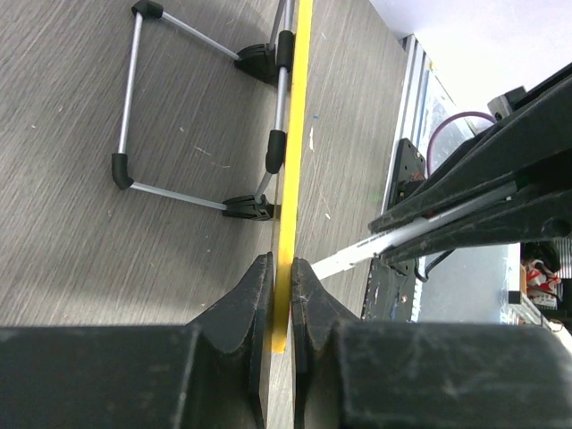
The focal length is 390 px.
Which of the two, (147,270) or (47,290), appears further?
(147,270)

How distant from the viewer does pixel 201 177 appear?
0.329 m

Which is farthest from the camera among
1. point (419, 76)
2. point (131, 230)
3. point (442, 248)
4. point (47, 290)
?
point (419, 76)

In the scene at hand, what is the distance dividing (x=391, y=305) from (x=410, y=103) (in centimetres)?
32.9

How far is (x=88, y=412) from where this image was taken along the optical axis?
0.029 metres

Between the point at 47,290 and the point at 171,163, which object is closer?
the point at 47,290

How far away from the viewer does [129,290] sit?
274 millimetres

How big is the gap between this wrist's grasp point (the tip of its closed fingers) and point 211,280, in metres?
0.187

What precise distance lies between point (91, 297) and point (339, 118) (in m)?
0.347

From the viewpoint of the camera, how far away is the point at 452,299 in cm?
64.7

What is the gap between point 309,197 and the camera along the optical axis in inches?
16.69

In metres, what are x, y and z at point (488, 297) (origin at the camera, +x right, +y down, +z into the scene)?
(0.407, 0.166, 0.770)

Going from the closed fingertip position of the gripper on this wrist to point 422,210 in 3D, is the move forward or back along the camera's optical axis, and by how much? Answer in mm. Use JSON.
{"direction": "forward", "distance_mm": 30}

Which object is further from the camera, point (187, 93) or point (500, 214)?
point (187, 93)

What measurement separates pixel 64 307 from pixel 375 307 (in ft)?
1.169

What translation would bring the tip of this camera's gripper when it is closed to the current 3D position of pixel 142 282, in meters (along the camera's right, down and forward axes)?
(-0.103, 0.031, 0.133)

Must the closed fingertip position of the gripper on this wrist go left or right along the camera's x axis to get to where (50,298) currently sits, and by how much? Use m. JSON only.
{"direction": "left", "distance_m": 0.145}

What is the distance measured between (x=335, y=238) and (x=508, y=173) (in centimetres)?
29.9

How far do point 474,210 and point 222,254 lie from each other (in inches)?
8.52

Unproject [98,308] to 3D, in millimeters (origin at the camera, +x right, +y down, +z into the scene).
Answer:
(-126, 64, 258)

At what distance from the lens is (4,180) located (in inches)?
9.03

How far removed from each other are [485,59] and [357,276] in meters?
0.487

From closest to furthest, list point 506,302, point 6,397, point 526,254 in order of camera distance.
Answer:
point 6,397 → point 506,302 → point 526,254

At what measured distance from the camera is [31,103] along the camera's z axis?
0.804ft

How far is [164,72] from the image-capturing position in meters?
0.316

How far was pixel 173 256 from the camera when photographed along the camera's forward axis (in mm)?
302

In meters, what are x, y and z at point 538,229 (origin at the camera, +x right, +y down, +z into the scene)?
(0.099, 0.006, 0.150)
